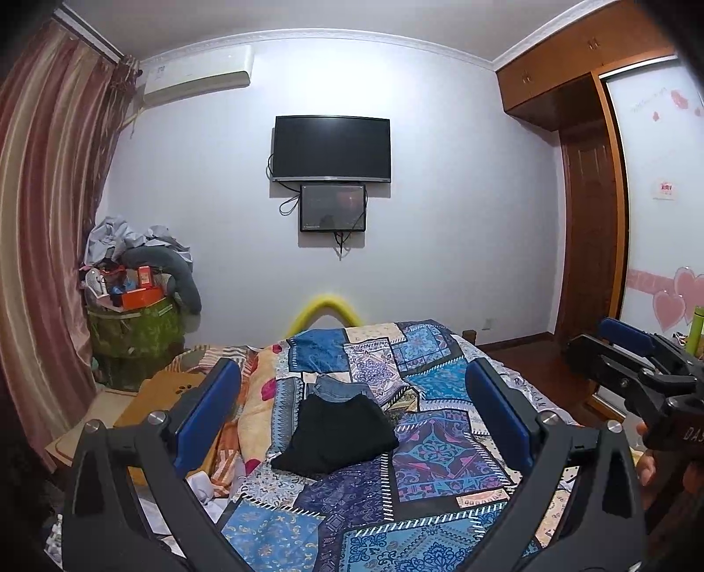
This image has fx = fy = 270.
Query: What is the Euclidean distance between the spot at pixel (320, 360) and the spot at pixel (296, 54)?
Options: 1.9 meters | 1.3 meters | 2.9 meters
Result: 1.9 meters
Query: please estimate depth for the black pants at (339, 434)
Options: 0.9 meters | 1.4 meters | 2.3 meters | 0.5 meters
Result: 0.5 meters
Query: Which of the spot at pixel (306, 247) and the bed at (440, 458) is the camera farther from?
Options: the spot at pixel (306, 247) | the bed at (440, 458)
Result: the spot at pixel (306, 247)
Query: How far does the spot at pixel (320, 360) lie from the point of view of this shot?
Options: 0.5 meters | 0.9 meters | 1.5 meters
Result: 0.9 meters
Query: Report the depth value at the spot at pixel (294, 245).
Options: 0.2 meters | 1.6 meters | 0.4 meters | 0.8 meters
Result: 1.6 meters
